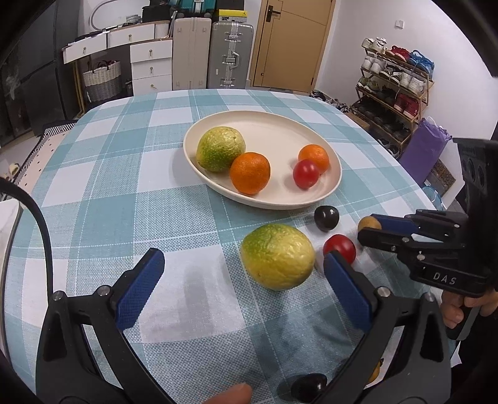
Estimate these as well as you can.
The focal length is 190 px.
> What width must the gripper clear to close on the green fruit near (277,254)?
Around 4.5 centimetres
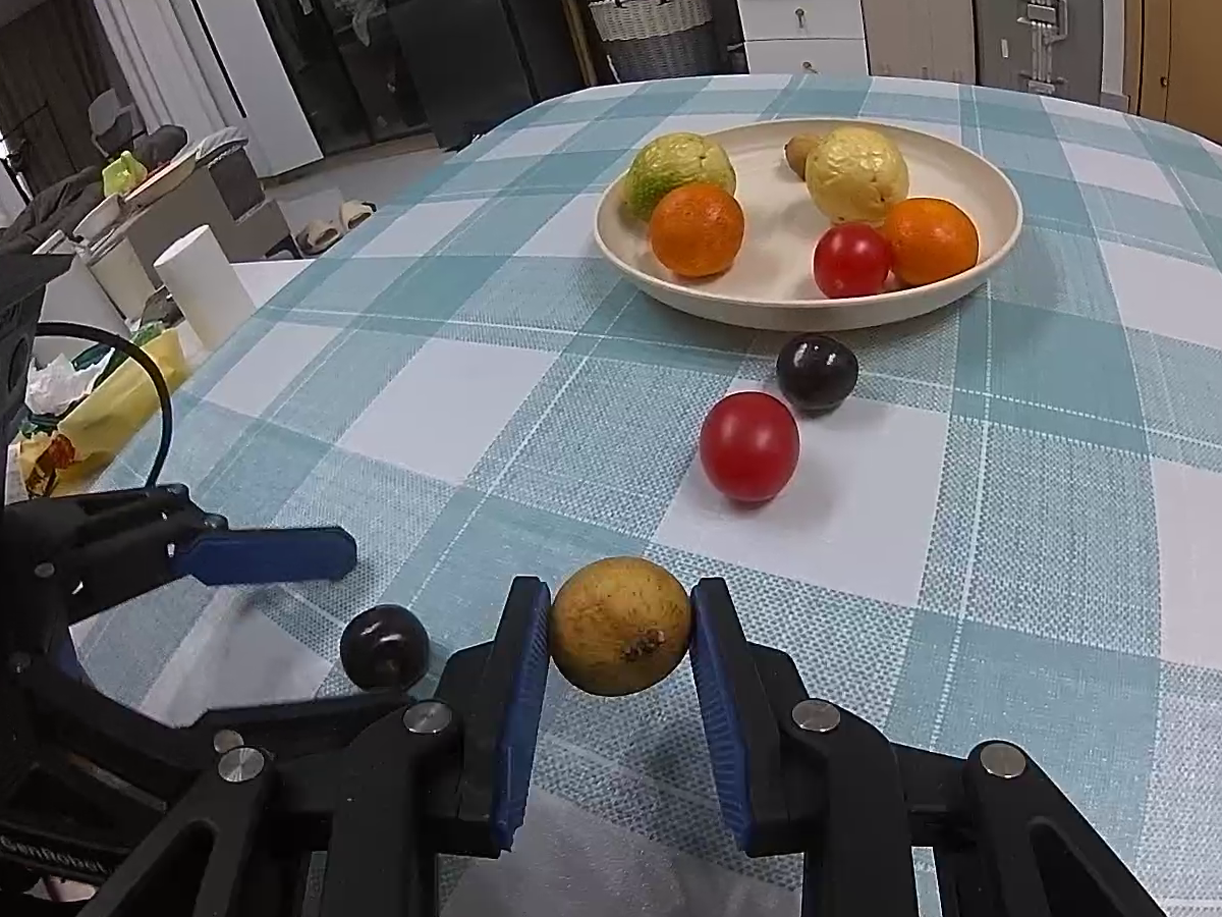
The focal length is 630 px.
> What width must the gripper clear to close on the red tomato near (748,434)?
Around 2.7 centimetres
